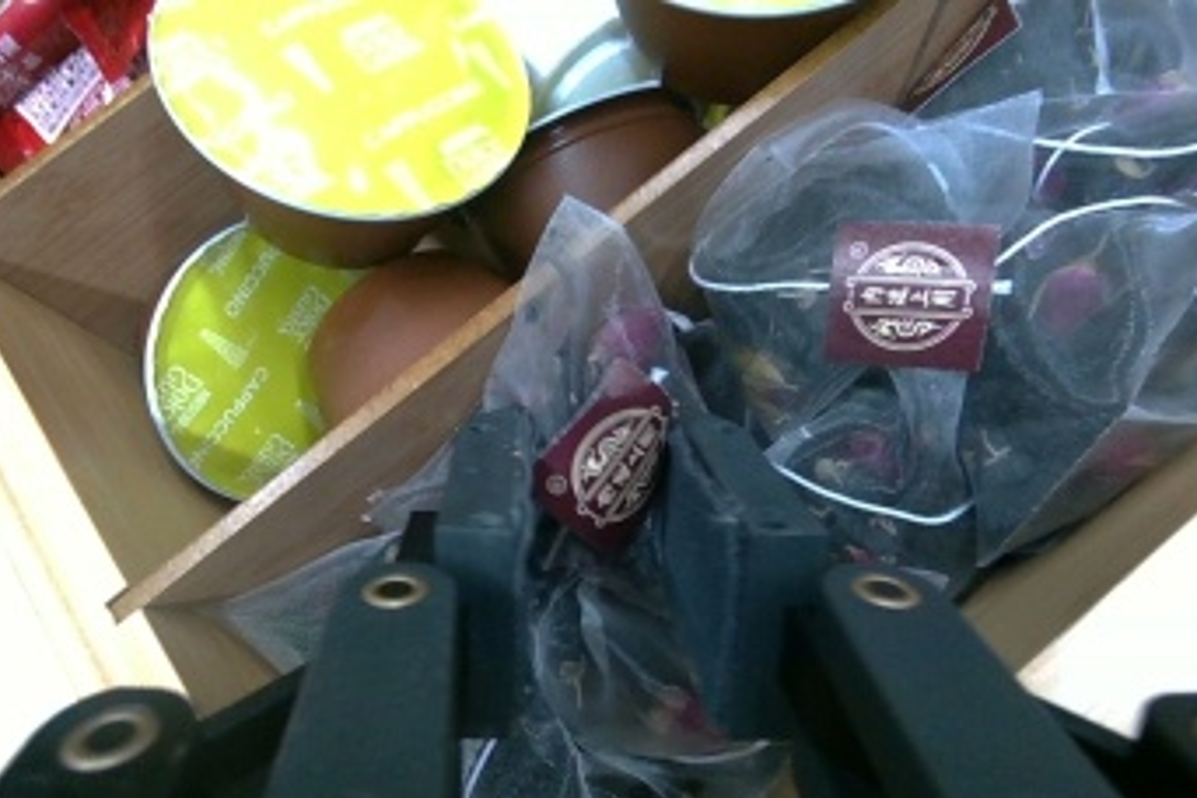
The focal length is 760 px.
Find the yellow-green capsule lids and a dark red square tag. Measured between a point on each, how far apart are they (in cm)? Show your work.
Yellow-green capsule lids: at (344, 92), depth ≈ 10.6 cm
Dark red square tag: at (911, 288), depth ≈ 10.4 cm
Gap across the image ≈ 8.3 cm
Depth gap = 10.6 − 10.4 = 0.2 cm
Total distance = √(gap across the image² + depth gap²) = √(8.3² + 0.2²) = 8.3 cm
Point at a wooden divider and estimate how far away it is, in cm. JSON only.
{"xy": [365, 467], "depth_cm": 10.3}
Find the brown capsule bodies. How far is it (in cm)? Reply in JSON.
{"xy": [390, 316], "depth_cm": 12.2}
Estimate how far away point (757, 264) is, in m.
0.112
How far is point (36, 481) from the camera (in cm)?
10.0
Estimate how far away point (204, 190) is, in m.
0.138
